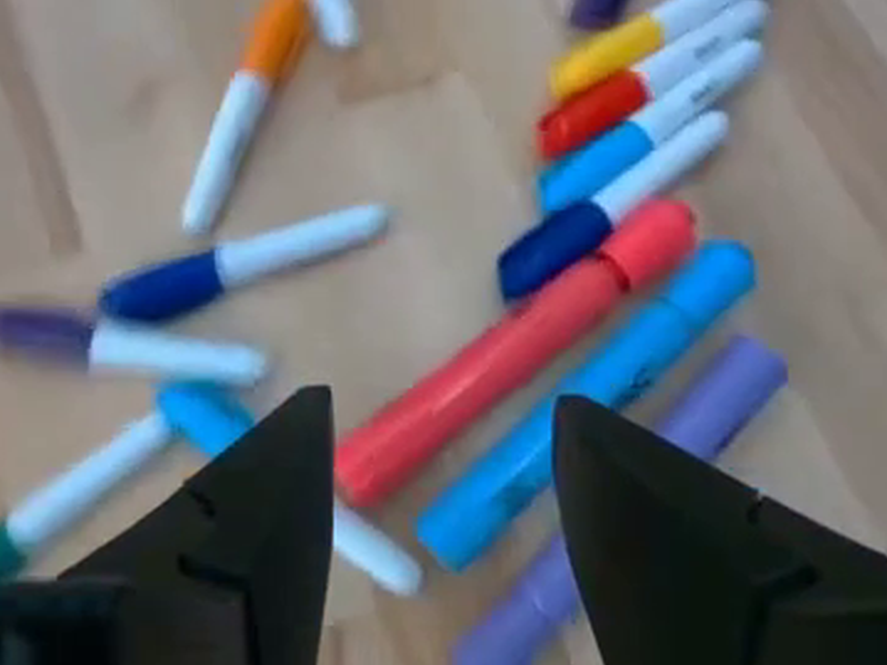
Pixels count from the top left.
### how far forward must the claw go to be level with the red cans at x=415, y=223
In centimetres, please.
No red cans in this image.

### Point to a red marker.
x=517, y=344

